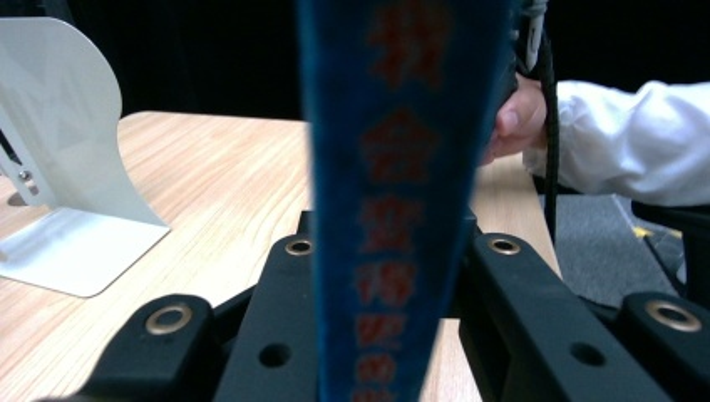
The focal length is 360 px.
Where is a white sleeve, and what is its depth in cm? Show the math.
Pixel: (635, 136)
Edges: (633, 94), (633, 198)
Apparent size = 198 - 94 = 104 px
Actual size ≈ 9.8 cm
Depth = focal length * actual size / apparent size = 360 * 9.8 / 104 = 33.9 cm
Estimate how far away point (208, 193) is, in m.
0.379
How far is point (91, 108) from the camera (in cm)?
27.7
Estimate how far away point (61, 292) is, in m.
0.266
